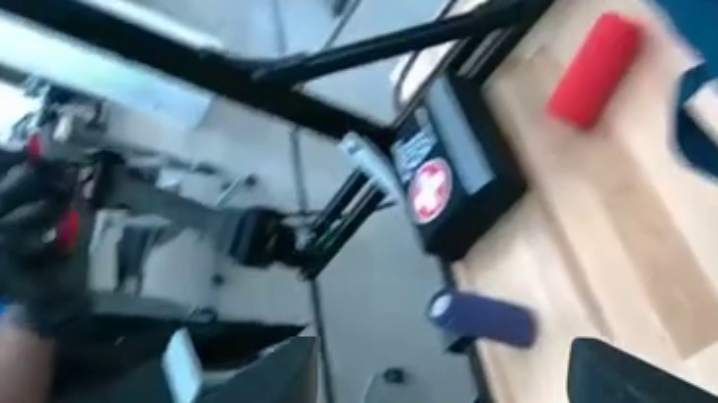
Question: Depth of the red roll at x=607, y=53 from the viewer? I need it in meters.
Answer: approx. 0.569 meters

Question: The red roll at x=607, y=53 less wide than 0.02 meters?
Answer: no

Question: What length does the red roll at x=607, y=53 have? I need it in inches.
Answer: approx. 4.0 inches

